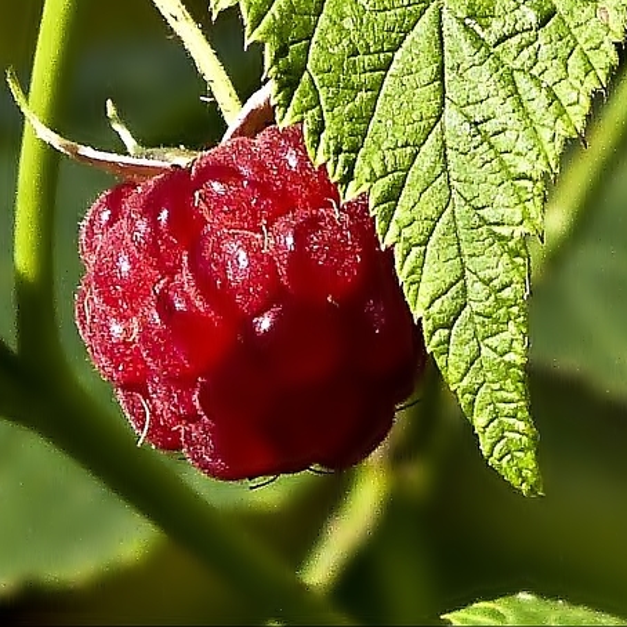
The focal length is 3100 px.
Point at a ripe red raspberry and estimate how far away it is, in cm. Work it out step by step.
Pixel: (246, 314)
Edges: (124, 184), (376, 444)
Size in the image = √((376 - 124)² + (444 - 184)²) = 362 px
Actual size ≈ 1.7 cm
Depth = focal length × actual size / size in the image = 3100 × 1.7 / 362 = 14.6 cm
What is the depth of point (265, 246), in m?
0.143
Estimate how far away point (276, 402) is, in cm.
14.5
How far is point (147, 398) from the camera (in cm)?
14.9
